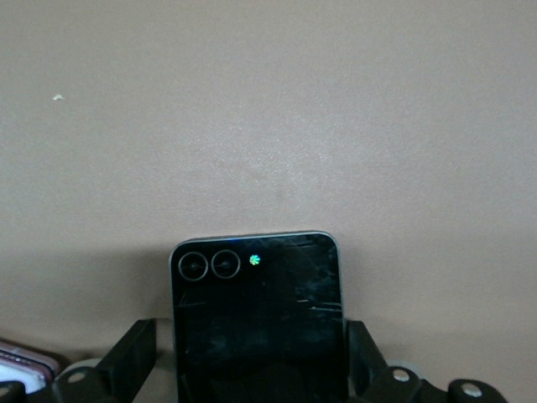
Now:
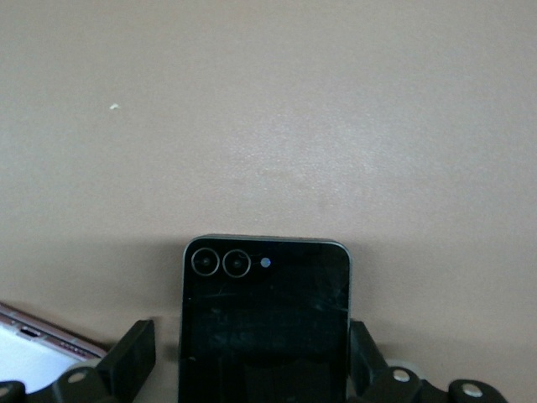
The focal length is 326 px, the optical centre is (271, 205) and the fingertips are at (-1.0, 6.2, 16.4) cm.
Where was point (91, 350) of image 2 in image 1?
[36, 359]
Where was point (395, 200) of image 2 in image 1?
[351, 187]
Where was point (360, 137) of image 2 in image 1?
[314, 126]
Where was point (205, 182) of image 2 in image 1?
[159, 175]
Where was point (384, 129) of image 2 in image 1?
[337, 119]
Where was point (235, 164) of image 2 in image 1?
[190, 156]
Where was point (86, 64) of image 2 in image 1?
[23, 52]
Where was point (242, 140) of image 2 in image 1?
[197, 131]
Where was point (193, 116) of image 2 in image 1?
[144, 107]
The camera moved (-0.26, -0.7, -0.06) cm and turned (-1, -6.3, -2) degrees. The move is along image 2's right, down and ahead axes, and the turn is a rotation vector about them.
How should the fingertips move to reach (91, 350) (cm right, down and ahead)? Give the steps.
Same point in image 1: (36, 359)
Lens distortion: small
Corrected for the turn = (36, 359) rotated by (1, 6.3, 2) degrees = (84, 335)
Parallax in y = 335 - 350 = -15 px
Pixels from centre = 335 - 205 = 130 px
Depth = (focal length * move down - pixels from centre * move ahead) / parallax = (326 * (-0.7) - 130 * (-0.06)) / (-15) = (-228.2 - (-7.8)) / (-15) = -220.4 / (-15) = 14.7 cm
Right of the camera = (x - centre x) * depth / focal length = (91 - 271) * 14.7 / 326 = -8.1 cm
Down from the camera = (y - centre y) * depth / focal length = (350 - 205) * 14.7 / 326 = 6.5 cm
Offset = (right, down, depth) - fingertips = (-8.1, 6.5, 14.7) - (-1.0, 6.2, 16.4) = (-7.1, 0.3, -1.7) cm
Is that point where the fingertips would close? no
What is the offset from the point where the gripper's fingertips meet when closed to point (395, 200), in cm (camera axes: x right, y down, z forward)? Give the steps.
Same point in image 1: (351, 187)
Lens distortion: small
Corrected for the turn = (351, 187) rotated by (1, 6.3, 2) degrees = (391, 184)
Parallax in y = 184 - 200 = -16 px
Pixels from centre = 184 - 205 = -21 px
Depth = (focal length * move down - pixels from centre * move ahead) / parallax = (326 * (-0.7) - (-21) * (-0.06)) / (-16) = (-228.2 - 1.26) / (-16) = -229.46 / (-16) = 14.3 cm
Right of the camera = (x - centre x) * depth / focal length = (395 - 271) * 14.3 / 326 = 5.4 cm
Down from the camera = (y - centre y) * depth / focal length = (200 - 205) * 14.3 / 326 = -0.2 cm
Offset = (right, down, depth) - fingertips = (5.4, -0.2, 14.3) - (-1.0, 6.2, 16.4) = (6.4, -6.4, -2.1) cm
Is that point where the fingertips would close? no
